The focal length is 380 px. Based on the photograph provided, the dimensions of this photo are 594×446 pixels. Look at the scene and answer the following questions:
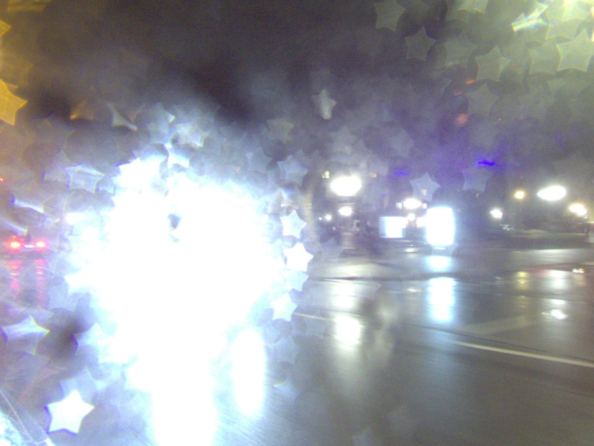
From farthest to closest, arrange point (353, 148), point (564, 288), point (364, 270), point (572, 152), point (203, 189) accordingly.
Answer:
point (203, 189)
point (572, 152)
point (353, 148)
point (364, 270)
point (564, 288)

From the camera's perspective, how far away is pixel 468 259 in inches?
660

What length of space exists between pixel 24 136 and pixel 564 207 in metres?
46.5

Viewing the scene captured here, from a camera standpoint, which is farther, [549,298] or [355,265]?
[355,265]

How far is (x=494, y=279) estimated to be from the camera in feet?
37.4

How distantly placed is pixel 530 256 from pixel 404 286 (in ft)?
35.6

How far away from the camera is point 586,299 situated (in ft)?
24.7

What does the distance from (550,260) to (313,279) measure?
437 inches

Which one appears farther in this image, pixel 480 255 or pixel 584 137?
pixel 584 137

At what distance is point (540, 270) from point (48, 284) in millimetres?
17339

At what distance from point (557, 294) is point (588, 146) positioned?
51.0 m

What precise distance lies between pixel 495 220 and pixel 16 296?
98.8 ft

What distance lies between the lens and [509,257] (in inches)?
713

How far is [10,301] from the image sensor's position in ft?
30.3

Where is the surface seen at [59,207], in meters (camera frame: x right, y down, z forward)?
(-40.06, -2.57, 66.12)

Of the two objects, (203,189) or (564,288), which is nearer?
(564,288)

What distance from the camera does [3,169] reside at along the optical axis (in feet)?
248

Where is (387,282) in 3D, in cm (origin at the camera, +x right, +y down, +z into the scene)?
(282, 179, 1170)

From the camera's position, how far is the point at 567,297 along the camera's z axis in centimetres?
790

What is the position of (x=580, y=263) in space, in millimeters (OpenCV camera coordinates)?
(11726, 1647, 15219)

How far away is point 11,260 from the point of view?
2520 centimetres

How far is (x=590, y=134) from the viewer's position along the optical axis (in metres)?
52.7

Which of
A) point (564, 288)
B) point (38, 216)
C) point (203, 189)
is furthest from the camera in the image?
point (38, 216)
